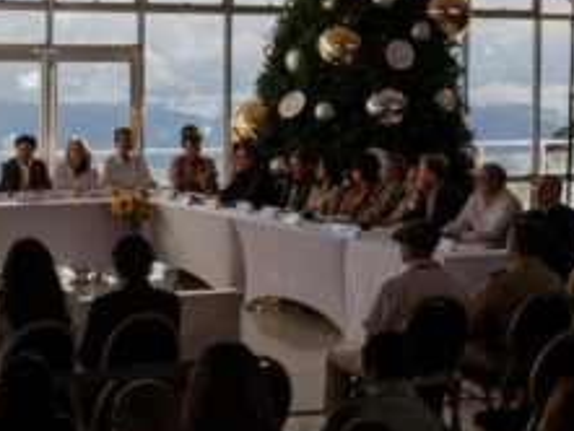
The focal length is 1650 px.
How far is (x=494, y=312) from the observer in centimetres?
739

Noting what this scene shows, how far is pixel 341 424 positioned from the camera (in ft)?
15.9

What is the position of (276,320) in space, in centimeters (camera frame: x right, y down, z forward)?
(-8, 73, 1155)

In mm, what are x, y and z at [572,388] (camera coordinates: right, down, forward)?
(630, 380, 3713)

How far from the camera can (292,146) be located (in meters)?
13.9

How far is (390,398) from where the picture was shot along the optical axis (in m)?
4.71

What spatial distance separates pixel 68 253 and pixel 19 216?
54 cm

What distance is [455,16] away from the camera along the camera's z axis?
513 inches

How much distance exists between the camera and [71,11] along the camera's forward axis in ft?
56.5

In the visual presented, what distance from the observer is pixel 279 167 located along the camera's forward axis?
13.3 metres

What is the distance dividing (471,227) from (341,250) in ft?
3.05

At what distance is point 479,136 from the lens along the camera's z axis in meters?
19.3

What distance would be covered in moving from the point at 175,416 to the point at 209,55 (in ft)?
48.2

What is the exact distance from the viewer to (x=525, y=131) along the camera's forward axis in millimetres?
19912

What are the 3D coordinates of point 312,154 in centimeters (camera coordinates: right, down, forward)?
(22, -51, 1380)

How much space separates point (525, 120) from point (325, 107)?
683 cm
